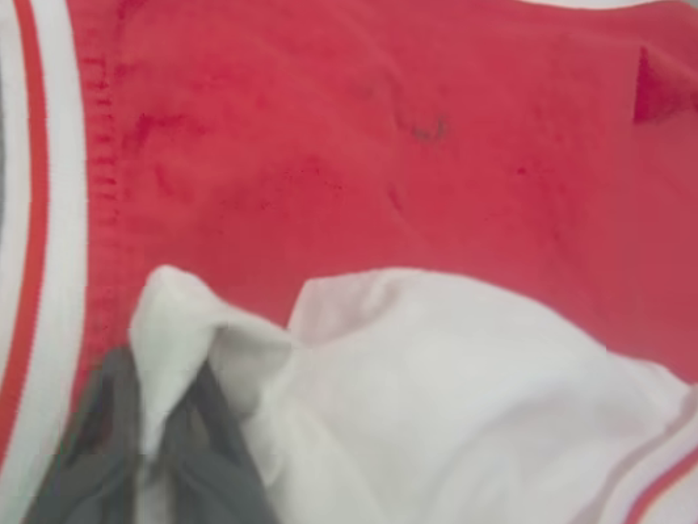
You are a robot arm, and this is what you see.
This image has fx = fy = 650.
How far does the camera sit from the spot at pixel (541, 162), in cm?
Roughly 18.8 centimeters.
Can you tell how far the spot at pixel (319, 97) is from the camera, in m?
Roughly 0.153 meters.
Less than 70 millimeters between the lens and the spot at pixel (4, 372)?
No.
